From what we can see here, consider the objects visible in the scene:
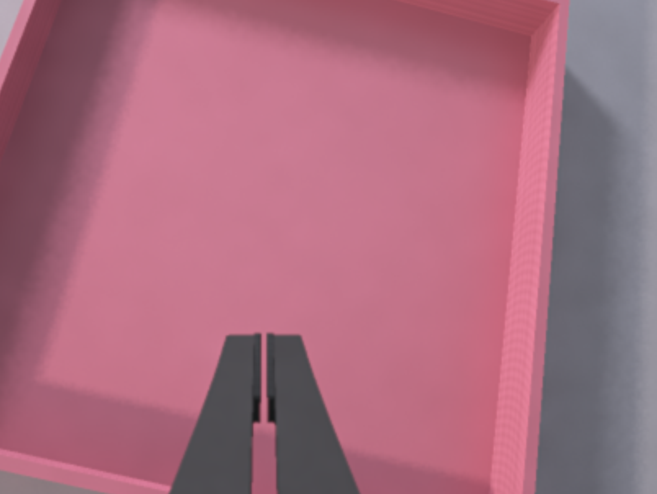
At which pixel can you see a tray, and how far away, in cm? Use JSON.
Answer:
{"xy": [249, 198], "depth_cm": 22.6}

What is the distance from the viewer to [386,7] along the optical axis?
0.265 m

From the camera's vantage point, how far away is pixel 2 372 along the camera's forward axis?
0.189 meters

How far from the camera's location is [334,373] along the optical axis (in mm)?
214

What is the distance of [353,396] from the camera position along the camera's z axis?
0.701 feet

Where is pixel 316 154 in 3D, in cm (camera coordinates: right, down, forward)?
(-0.5, -3.5, 23.8)

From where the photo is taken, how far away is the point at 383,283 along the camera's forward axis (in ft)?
0.749

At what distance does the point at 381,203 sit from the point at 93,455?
134mm

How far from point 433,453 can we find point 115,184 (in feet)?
0.477

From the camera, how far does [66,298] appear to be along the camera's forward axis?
20.1 cm

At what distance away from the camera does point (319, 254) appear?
22.6 centimetres

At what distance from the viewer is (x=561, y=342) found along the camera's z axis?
241mm

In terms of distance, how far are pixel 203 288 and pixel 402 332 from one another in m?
0.073

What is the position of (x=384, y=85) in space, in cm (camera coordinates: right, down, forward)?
(2.2, -6.5, 25.4)
